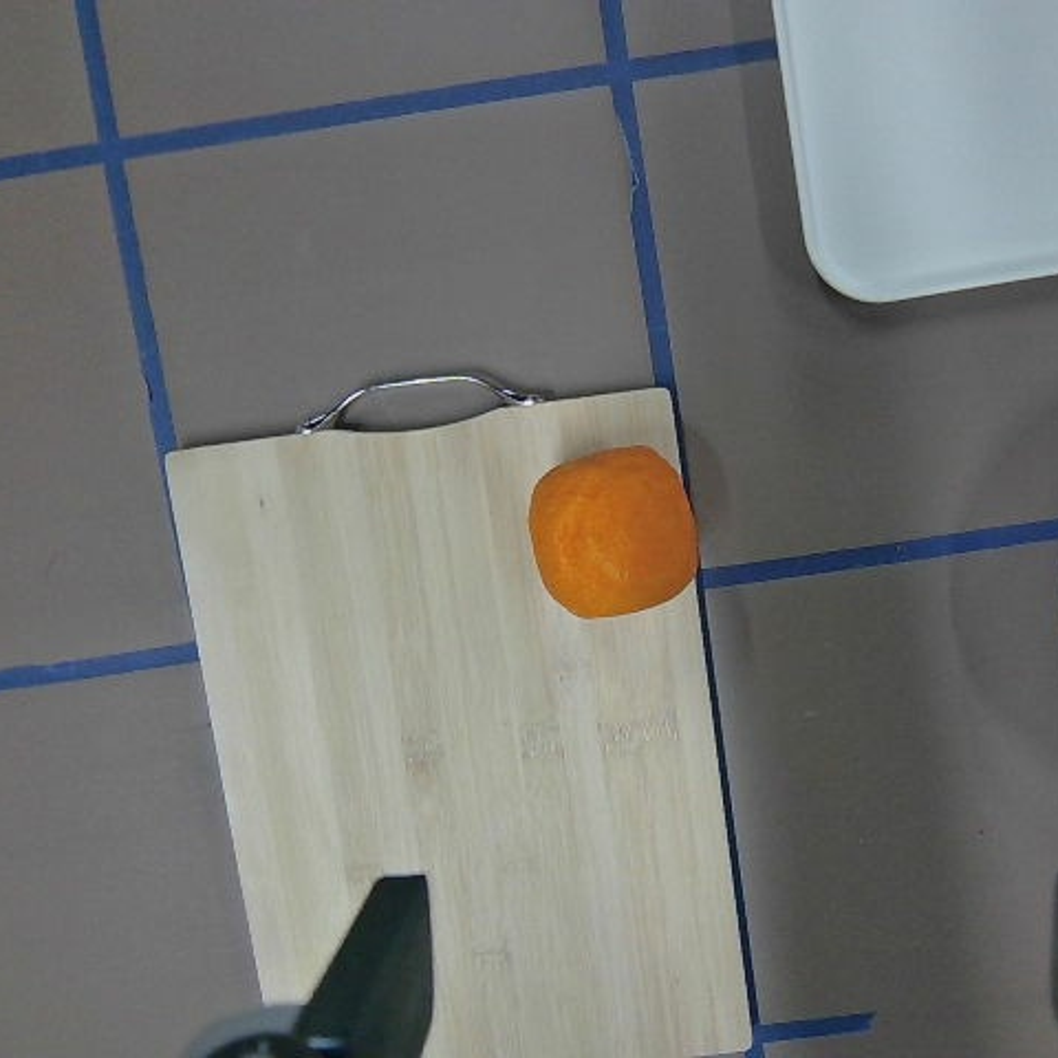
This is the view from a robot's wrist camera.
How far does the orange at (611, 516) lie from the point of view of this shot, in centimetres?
40.9
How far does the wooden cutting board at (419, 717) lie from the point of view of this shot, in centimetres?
49.2
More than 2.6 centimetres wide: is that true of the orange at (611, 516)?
yep
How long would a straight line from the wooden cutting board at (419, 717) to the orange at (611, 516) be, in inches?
6.2
